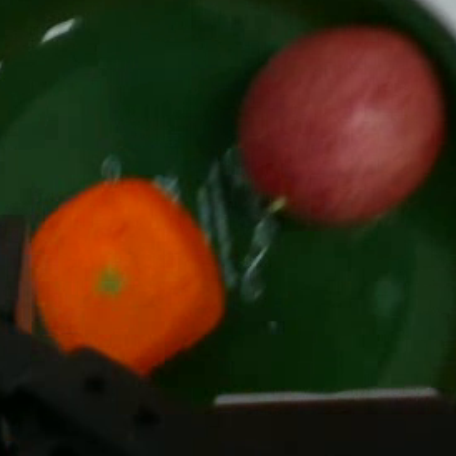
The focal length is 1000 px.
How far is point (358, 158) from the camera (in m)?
0.283
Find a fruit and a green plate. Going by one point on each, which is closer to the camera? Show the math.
Fruit: pixel (342, 117), depth ≈ 28.3 cm
Green plate: pixel (105, 54), depth ≈ 35.3 cm
Compare the depths: 28.3 < 35.3
Answer: fruit
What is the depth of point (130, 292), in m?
0.292
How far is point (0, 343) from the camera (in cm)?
13.0
